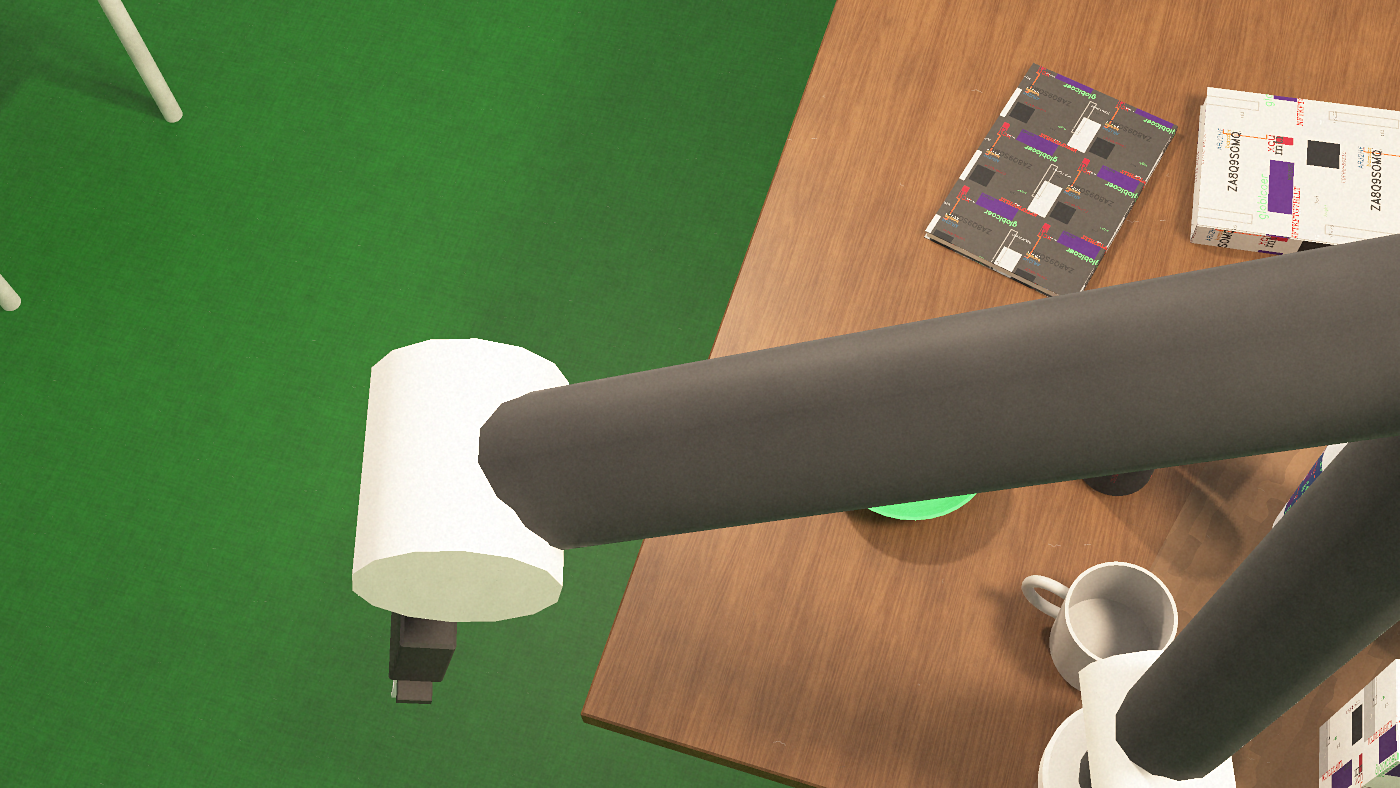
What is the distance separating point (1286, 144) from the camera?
1.55m

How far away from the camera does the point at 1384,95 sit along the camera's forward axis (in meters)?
1.61

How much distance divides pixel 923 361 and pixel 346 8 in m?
2.11

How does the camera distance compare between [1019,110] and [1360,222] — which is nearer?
[1360,222]

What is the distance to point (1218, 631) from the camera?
938mm

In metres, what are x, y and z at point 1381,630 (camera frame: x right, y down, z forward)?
(0.351, 0.122, 0.839)

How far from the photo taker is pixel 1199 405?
0.63m

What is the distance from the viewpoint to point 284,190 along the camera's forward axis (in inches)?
95.98

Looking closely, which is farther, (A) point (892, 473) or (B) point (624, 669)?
(B) point (624, 669)

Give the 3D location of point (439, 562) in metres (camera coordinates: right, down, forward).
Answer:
(-0.120, 0.078, 0.751)

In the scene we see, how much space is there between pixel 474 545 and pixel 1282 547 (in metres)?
0.42

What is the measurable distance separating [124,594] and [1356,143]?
159.9cm

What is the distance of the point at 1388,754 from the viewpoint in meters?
1.15

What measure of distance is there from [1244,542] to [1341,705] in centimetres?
15.6

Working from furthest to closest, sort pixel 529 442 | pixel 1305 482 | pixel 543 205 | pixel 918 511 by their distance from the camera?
pixel 543 205, pixel 918 511, pixel 1305 482, pixel 529 442

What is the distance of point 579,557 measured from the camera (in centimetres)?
215.2

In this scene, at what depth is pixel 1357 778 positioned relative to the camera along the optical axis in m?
1.22
